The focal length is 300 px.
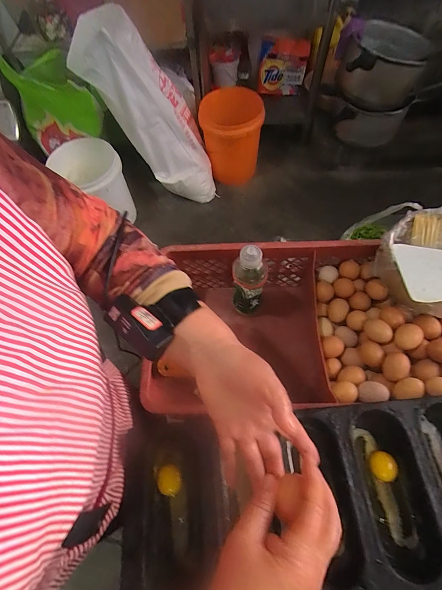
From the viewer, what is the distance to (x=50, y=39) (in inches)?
46.55

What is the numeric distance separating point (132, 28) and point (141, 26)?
20.3cm

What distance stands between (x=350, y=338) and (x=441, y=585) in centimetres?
36.6

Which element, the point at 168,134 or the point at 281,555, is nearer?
the point at 281,555

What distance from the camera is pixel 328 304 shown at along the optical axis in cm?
63.8

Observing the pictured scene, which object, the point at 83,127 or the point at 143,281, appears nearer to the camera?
the point at 143,281

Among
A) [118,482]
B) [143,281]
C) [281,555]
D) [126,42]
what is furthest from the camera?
[126,42]

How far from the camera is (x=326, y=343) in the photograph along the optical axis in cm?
59.7

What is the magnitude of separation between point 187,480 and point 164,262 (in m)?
0.314

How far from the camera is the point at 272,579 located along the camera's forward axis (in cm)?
21.0

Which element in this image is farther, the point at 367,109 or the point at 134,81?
the point at 367,109

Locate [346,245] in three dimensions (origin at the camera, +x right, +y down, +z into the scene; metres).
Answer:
(0.256, -0.101, 0.610)

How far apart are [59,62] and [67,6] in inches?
7.15

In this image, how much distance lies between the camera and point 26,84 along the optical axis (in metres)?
1.103

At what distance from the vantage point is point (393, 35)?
1279 millimetres

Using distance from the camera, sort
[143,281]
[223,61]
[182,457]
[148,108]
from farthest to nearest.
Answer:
[223,61] > [148,108] > [182,457] > [143,281]

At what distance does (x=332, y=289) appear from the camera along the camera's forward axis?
0.642m

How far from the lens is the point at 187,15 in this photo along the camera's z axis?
3.670ft

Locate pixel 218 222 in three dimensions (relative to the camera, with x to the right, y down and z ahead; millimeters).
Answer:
(-16, -391, 1626)

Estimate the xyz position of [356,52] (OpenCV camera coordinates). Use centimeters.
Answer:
(56.7, -101.2, 125.1)

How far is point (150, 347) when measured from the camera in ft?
0.894

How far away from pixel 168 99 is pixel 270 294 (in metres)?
0.997

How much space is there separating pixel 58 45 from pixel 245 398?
156.4 cm
